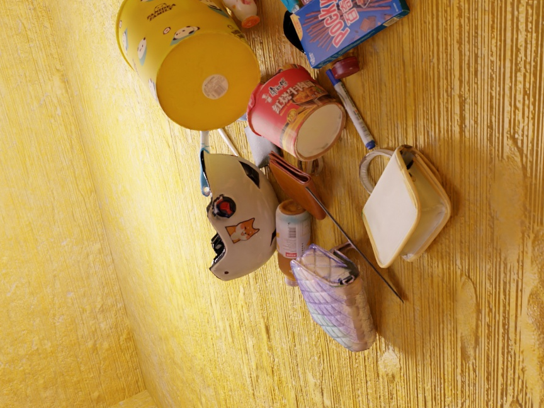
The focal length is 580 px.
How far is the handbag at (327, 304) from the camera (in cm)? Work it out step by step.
Endpoints: (312, 244), (360, 351)
Actual size: about 20.7 cm
Size in pixels = sqrt((360 - 312)^2 + (351 - 244)^2) = 117 px
Depth = focal length * actual size / size in pixels = 580 * 20.7 / 117 = 102.6 cm
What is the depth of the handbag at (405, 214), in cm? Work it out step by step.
Endpoints: (405, 144), (405, 261)
Actual size: about 17.1 cm
Size in pixels = 261 - 144 = 117 px
Depth = focal length * actual size / size in pixels = 580 * 17.1 / 117 = 84.8 cm
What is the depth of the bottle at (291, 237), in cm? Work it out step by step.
Endpoints: (293, 201), (293, 286)
Actual size: about 17.0 cm
Size in pixels = 286 - 201 = 85 px
Depth = focal length * actual size / size in pixels = 580 * 17.0 / 85 = 116.0 cm
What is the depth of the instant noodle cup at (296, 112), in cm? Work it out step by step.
Endpoints: (259, 84), (328, 151)
Actual size: about 15.5 cm
Size in pixels = sqrt((328 - 259)^2 + (151 - 84)^2) = 96 px
Depth = focal length * actual size / size in pixels = 580 * 15.5 / 96 = 93.6 cm
